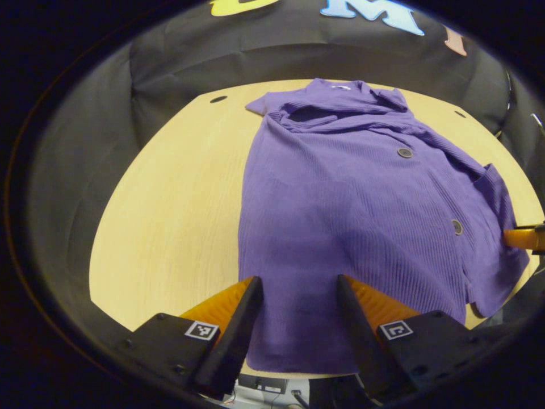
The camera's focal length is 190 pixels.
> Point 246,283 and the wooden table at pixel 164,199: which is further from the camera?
wooden table at pixel 164,199
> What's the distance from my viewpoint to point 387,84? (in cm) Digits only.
43.6
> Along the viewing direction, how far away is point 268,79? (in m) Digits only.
0.541
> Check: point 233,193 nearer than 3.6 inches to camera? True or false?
false
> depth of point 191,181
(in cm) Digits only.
25.0
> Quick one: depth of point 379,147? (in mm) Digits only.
212
